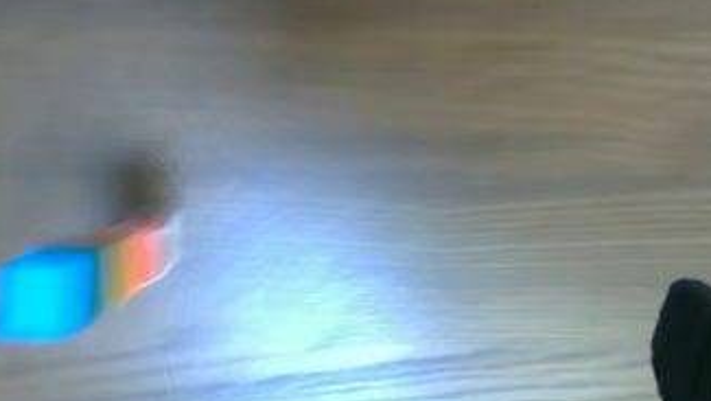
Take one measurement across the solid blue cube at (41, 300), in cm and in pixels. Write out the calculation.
Actual span ≈ 3.2 cm
Opposite edges: (41, 250), (41, 342)
Span in the image = 342 - 250 = 92 px
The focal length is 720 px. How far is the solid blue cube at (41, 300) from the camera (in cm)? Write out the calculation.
Distance = focal length × actual span / span in the image = 720 × 3.2 / 92 = 25.0 cm
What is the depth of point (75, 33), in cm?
37.8
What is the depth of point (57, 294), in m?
0.250
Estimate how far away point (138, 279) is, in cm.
32.0
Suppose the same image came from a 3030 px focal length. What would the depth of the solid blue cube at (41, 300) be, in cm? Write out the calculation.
Distance = focal length × actual span / span in the image = 3030 × 3.2 / 92 = 105.4 cm
